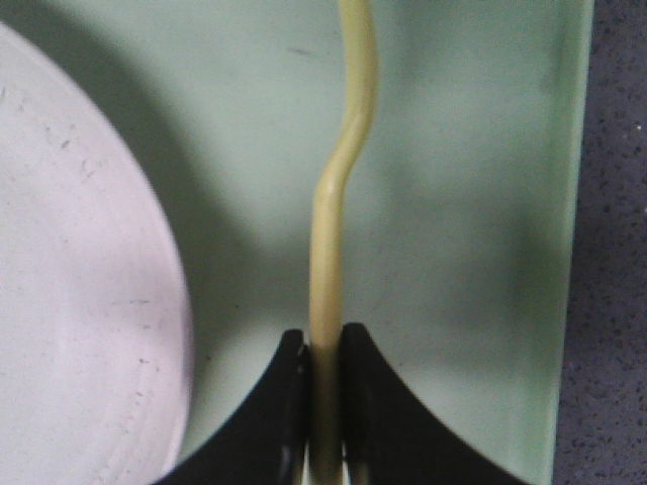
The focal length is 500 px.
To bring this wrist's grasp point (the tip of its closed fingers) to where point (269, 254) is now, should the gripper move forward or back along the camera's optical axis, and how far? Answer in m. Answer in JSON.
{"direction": "forward", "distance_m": 0.040}

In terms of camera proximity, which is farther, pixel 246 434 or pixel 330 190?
pixel 330 190

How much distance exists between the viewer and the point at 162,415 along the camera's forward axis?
0.140 m

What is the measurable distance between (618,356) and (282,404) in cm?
13.7

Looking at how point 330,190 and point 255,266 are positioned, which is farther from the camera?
point 255,266

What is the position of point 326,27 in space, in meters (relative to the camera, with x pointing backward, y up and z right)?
(-0.151, 0.061, 0.002)

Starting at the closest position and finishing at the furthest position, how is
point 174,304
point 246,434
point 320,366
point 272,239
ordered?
point 246,434
point 320,366
point 174,304
point 272,239

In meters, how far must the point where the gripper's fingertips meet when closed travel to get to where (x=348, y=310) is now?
0.044

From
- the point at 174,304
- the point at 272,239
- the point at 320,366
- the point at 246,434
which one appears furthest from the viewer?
the point at 272,239

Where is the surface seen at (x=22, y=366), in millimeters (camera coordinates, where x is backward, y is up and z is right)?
(-152, -41, -90)

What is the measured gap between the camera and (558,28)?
151mm

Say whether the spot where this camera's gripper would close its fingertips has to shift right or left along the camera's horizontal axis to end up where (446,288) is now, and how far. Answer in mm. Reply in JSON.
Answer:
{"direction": "right", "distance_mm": 37}

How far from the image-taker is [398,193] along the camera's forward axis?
15.7 cm

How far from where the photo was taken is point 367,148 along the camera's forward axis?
0.155 metres

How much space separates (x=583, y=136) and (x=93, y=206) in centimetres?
15.3

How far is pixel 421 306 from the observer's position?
160 millimetres

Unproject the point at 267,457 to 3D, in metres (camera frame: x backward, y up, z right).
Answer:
(-0.067, -0.030, -0.007)

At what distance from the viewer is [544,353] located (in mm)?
157

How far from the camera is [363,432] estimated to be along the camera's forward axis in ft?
0.241

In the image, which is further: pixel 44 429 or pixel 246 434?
pixel 44 429

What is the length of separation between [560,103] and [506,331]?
0.239ft

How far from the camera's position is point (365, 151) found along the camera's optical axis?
15.5 cm

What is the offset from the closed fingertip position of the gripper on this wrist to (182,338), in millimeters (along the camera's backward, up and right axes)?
(-17, 3, -40)

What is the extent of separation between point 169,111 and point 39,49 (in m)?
0.041

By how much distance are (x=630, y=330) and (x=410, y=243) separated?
0.263ft

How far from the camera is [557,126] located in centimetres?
15.1

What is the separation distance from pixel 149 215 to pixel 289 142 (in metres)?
0.049
